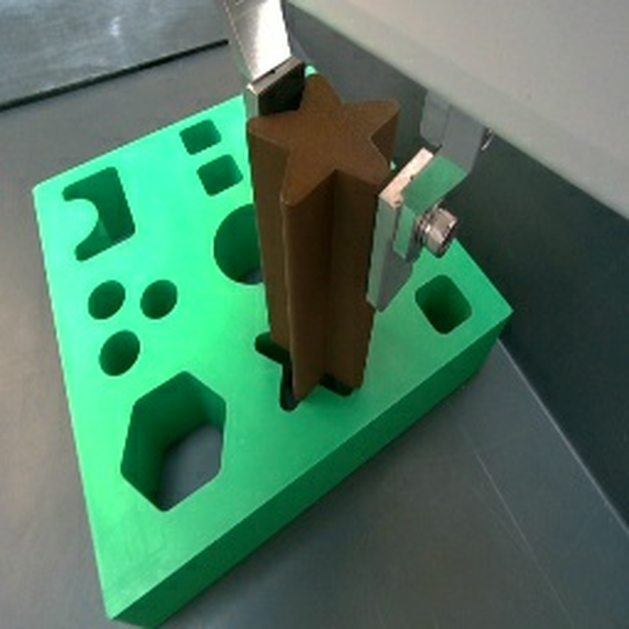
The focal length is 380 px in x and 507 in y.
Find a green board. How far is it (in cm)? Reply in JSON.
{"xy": [151, 254], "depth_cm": 23.8}
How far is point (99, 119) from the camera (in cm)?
38.2
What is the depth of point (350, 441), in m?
0.187
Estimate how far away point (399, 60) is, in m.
0.080
